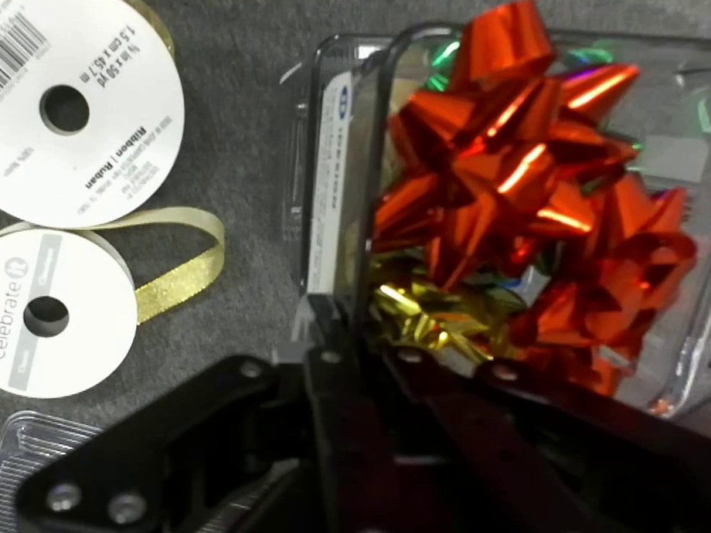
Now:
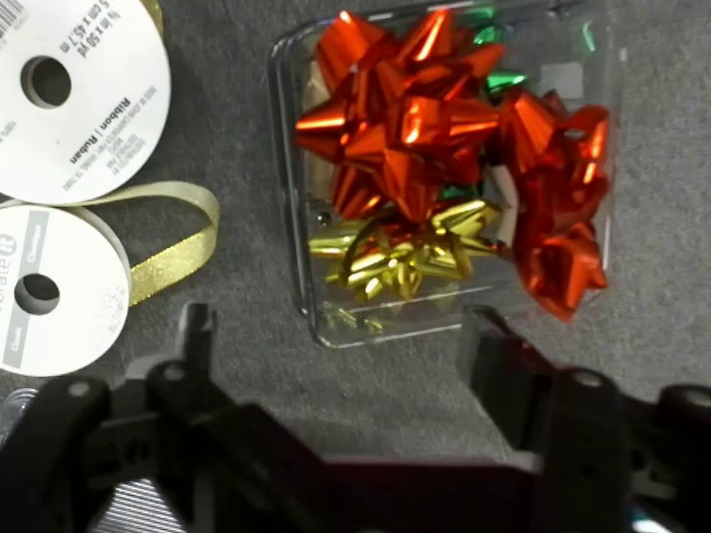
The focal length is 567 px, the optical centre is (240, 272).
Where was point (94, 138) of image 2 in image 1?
[110, 165]
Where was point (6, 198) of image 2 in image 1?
[15, 221]
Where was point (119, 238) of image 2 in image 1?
[125, 260]
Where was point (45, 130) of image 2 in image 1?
[62, 156]
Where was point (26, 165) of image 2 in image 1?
[41, 190]
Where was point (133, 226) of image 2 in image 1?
[138, 249]
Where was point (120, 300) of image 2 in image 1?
[129, 320]
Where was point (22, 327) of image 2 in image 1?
[29, 350]
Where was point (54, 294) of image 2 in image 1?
[60, 316]
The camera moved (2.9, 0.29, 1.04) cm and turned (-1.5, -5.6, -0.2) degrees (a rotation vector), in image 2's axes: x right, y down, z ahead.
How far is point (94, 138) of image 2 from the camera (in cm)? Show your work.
In image 1: (110, 165)
Lens distortion: small
Corrected for the turn = (110, 165) rotated by (1.5, 5.6, 0.2) degrees = (167, 151)
Disparity in x = 167 − 94 = 73 px
Pixels from centre = 167 − 240 = -73 px
Depth = (focal length × move right − pixels from centre × move ahead) ÷ disparity = (567 × 2.9 − (-73) × 1.04) ÷ 73 = (1644.3 − (-75.92)) ÷ 73 = 1720.22 ÷ 73 = 23.6 cm
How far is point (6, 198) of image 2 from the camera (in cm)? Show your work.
In image 1: (15, 221)
Lens distortion: small
Corrected for the turn = (15, 221) rotated by (1.5, 5.6, 0.2) degrees = (77, 207)
Disparity in x = 77 − 6 = 71 px
Pixels from centre = 77 − 240 = -163 px
Depth = (focal length × move right − pixels from centre × move ahead) ÷ disparity = (567 × 2.9 − (-163) × 1.04) ÷ 71 = (1644.3 − (-169.52)) ÷ 71 = 1813.82 ÷ 71 = 25.5 cm
